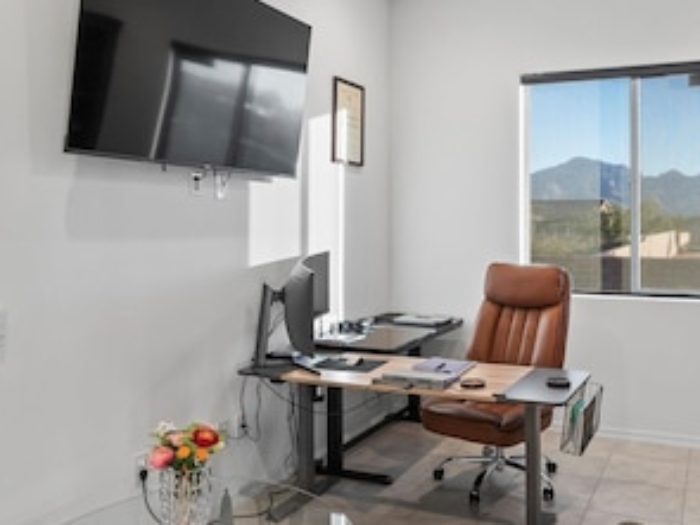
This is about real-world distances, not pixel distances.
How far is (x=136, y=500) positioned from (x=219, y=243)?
1.22 metres

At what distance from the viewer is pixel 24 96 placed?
8.06ft

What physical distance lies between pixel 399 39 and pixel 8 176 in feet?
9.93

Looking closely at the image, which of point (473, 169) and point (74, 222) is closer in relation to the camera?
point (74, 222)

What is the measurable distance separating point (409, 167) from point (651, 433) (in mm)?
2309

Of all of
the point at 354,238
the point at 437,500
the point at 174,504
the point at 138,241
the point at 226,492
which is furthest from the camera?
the point at 354,238

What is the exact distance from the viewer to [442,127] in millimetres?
4660

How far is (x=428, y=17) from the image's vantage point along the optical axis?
15.3ft

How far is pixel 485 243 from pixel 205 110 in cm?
223

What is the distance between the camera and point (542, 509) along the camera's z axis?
10.4ft

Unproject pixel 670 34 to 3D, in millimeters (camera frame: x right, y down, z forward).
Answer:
(1932, -1374, 3921)

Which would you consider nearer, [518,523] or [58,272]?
[58,272]

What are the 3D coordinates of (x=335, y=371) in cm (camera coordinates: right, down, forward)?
(-5, 48, 316)

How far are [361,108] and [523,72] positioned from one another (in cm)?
107

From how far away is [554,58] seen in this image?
4.28m

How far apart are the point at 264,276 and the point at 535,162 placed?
78.7 inches

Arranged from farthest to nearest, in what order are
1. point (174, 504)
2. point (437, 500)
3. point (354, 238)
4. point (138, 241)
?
point (354, 238)
point (437, 500)
point (138, 241)
point (174, 504)

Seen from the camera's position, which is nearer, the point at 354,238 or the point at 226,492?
the point at 226,492

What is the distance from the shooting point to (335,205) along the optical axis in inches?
167

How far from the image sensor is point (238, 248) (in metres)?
3.44

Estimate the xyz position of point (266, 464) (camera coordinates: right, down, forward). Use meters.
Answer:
(-0.39, 1.00, 3.66)

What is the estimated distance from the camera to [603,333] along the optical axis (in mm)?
4214

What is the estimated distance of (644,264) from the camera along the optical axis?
420 cm
